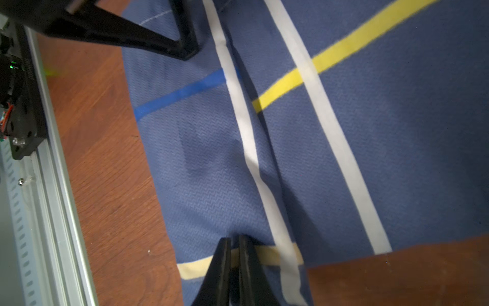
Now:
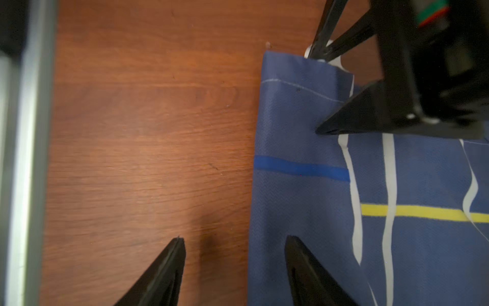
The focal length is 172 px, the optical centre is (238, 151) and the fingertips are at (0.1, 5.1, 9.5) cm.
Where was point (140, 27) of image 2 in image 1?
[76, 77]
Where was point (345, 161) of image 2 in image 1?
[219, 60]
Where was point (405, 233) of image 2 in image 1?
[344, 86]
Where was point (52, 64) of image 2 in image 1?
[57, 129]
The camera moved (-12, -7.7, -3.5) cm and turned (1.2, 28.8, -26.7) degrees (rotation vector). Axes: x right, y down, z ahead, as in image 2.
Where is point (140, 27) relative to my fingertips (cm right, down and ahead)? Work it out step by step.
Same point in image 1: (76, 77)
Lens distortion: small
Corrected for the turn = (76, 77) rotated by (-1.2, -28.8, 26.7) degrees = (-110, -153)
Shift in x = -110 - 140 = -250 px
Pixels from centre = -110 - 238 = -348 px
Depth = (focal length * move right - pixels from centre * move ahead) / shift = (172 * (-12) - (-348) * (-3.5)) / (-250) = (-2064 - 1218) / (-250) = -3282 / (-250) = 13.1 cm
Right of the camera ≈ -7.5 cm
Down from the camera ≈ -8.9 cm
Offset = (right, down, depth) - fingertips = (-7.5, -8.9, 13.1) - (0.1, 5.1, 9.5) = (-7.6, -14.0, 3.6) cm
If I closed now, would that point be between the fingertips? no
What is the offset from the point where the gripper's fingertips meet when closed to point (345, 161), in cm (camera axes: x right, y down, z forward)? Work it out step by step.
Same point in image 1: (219, 60)
Lens distortion: small
Corrected for the turn = (219, 60) rotated by (-1.2, -28.8, 26.7) degrees = (175, 33)
Shift in x = 175 - 345 = -170 px
Pixels from centre = 175 - 238 = -63 px
Depth = (focal length * move right - pixels from centre * move ahead) / shift = (172 * (-12) - (-63) * (-3.5)) / (-170) = (-2064 - 220.5) / (-170) = -2284.5 / (-170) = 13.4 cm
Right of the camera = (x - centre x) * depth / focal length = (345 - 238) * 13.4 / 172 = 8.3 cm
Down from the camera = (y - centre y) * depth / focal length = (161 - 151) * 13.4 / 172 = 0.8 cm
Offset = (right, down, depth) - fingertips = (8.3, 0.8, 13.4) - (0.1, 5.1, 9.5) = (8.2, -4.3, 3.9) cm
If I closed now, would that point be between the fingertips? no
